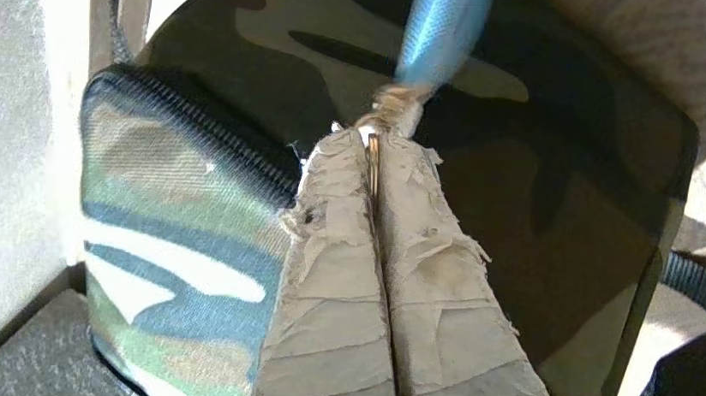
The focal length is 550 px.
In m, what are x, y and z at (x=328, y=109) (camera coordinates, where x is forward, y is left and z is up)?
(0.162, 0.007, 0.026)

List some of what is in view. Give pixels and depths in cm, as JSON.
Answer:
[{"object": "zipper", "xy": [200, 121], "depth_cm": 14.9}]

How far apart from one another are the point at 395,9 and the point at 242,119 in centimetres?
8.7

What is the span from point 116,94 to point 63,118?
29.5cm

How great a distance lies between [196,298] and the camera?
203 millimetres

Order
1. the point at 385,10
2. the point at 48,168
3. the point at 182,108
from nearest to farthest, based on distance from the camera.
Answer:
the point at 182,108, the point at 385,10, the point at 48,168

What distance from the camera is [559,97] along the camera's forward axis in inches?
8.50

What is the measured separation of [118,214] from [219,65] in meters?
0.069

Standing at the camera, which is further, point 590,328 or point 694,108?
point 694,108

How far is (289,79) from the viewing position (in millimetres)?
167

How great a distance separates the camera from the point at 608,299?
0.597ft

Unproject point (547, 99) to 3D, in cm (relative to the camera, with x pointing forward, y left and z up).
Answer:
(21.3, -7.3, 3.7)

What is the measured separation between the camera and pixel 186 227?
17.6 cm

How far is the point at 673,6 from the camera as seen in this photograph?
0.727 feet

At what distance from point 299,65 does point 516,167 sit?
7.9cm

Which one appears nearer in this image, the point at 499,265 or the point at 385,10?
the point at 499,265

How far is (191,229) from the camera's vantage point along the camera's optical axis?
0.175m

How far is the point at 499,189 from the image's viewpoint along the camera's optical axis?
17.9 cm
